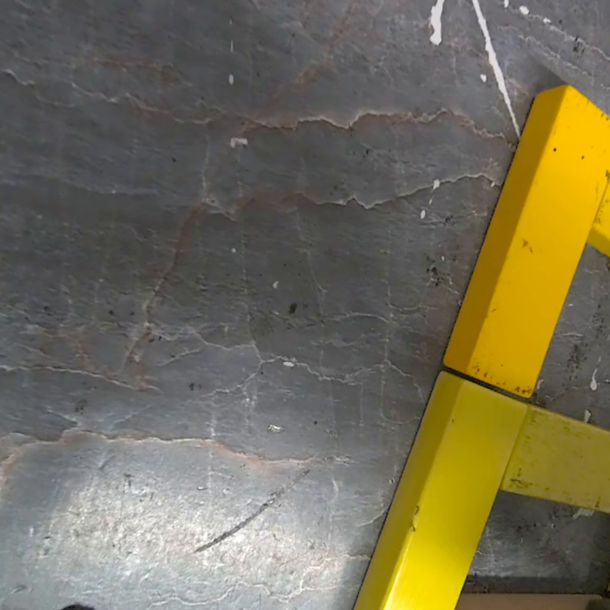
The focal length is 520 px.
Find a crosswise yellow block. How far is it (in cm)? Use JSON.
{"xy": [474, 418], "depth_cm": 16.7}
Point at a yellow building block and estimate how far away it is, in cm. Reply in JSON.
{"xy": [531, 255], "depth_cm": 16.4}
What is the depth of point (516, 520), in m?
0.203
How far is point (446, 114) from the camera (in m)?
0.160
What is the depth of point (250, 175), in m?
0.141
